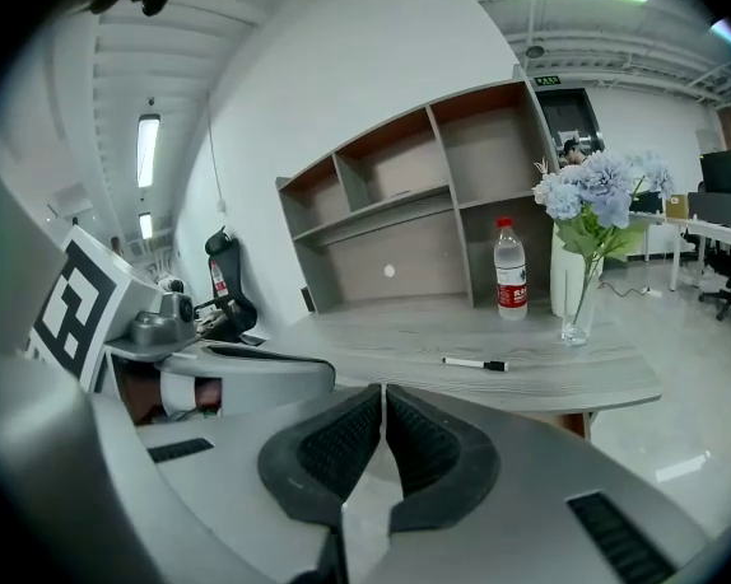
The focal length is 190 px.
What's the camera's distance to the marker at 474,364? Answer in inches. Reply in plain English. Roughly 11.3 inches from the viewpoint.
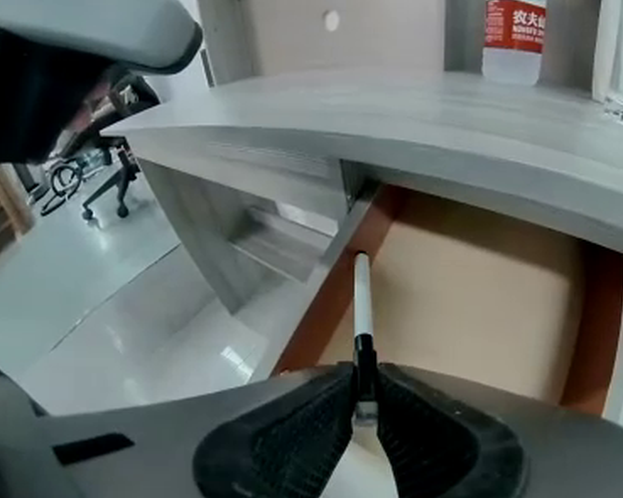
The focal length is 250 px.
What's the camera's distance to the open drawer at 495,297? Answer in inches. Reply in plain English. Roughly 6.0 inches from the viewpoint.
